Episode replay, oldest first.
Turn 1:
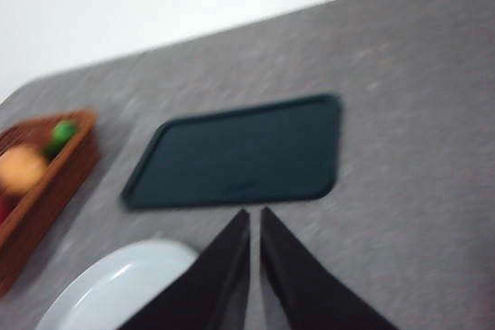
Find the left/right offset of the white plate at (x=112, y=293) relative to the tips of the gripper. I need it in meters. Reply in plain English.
Centering the tool tip on the white plate at (x=112, y=293) calls for a sideways translation of 0.135 m to the left.
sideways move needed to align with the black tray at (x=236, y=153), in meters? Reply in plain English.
The TCP must translate sideways to align with the black tray at (x=236, y=153), by 0.019 m to the left.
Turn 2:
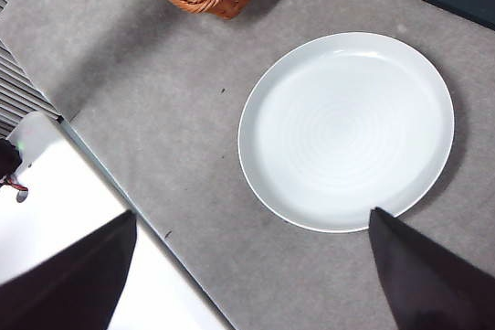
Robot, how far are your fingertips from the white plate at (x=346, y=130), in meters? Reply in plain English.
Measured at the fingertips, my distance to the white plate at (x=346, y=130) is 0.257 m.
